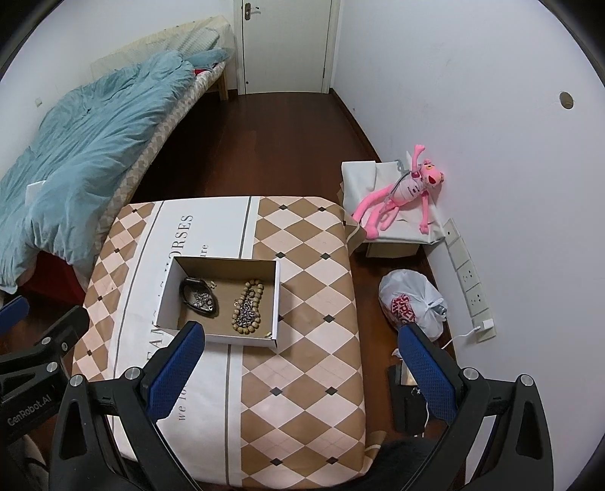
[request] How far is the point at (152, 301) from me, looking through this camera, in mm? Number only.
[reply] 368
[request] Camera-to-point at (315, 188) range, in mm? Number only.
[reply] 1205
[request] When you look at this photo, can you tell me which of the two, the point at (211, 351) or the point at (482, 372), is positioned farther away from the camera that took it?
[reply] point at (482, 372)
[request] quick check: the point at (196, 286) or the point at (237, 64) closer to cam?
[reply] point at (196, 286)
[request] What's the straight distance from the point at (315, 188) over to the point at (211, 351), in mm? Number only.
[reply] 1038
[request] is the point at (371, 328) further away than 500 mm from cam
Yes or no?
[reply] Yes
